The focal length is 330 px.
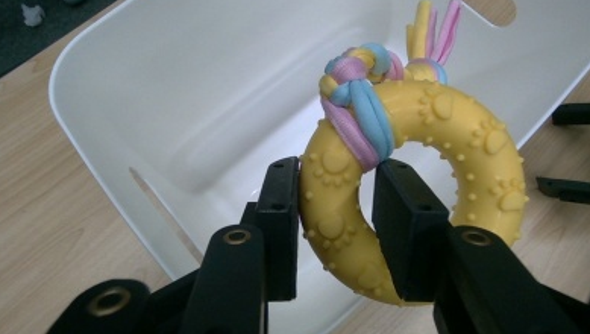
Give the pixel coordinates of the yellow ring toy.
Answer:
(423, 172)

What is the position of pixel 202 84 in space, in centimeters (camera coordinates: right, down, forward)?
(-7.0, -6.3, 25.2)

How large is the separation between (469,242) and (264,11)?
0.229m

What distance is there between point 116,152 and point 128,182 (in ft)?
0.090

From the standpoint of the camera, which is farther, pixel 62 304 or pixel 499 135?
pixel 62 304

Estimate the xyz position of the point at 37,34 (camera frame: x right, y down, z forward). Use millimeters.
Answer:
(-848, -438, 1092)

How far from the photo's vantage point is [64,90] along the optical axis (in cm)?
15.6

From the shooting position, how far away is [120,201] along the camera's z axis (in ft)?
0.463

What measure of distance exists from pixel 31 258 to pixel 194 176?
14.9 centimetres

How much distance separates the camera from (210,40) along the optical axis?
228 mm

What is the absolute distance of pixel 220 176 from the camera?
0.939 ft

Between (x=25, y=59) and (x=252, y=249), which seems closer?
(x=252, y=249)

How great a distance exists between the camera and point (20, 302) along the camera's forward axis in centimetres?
26.6

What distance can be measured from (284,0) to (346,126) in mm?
202

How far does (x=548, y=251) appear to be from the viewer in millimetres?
273

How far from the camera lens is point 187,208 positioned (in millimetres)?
272

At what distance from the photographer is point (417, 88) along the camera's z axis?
0.288 feet
